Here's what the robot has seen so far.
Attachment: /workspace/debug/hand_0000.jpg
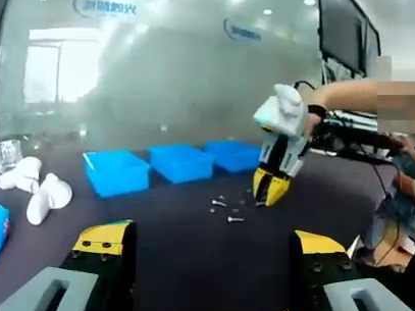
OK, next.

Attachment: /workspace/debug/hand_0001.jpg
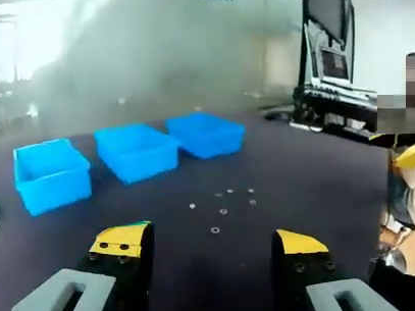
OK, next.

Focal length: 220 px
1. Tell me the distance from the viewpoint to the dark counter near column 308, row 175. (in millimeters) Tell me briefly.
About 382 millimeters.
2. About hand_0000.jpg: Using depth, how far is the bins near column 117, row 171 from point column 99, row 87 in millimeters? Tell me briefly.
Close to 411 millimeters.
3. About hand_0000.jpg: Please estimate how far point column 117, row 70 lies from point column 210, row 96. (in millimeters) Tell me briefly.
It's about 403 millimeters.
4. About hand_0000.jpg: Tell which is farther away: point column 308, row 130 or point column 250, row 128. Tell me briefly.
Farther: point column 250, row 128
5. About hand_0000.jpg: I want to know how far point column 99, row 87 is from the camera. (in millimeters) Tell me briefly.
It's 643 millimeters away.
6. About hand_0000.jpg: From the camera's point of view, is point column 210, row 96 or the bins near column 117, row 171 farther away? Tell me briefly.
The farther one is point column 210, row 96.
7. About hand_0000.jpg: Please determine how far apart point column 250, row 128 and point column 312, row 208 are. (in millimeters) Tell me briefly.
It comes to 751 millimeters.
